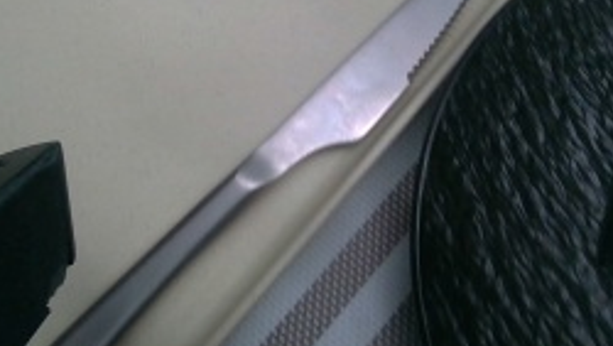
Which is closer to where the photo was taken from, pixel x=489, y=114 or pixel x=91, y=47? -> pixel x=489, y=114
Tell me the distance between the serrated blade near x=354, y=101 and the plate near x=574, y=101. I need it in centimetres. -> 6.4
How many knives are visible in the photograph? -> There is one knife visible.
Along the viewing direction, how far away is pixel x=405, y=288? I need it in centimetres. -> 16.0
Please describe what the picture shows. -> The picture shows a metal knife with a partly serrated edge lying on a pale surface, beside a striped woven material and a black textured round object resembling a plate, with a dark object at the left edge.
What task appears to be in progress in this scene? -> The task appears to involve handling or arranging tableware, although the exact action is not clear.
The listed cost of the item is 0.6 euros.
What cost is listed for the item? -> The listed cost is 0.6 euros.
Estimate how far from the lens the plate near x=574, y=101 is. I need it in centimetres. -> 15.6
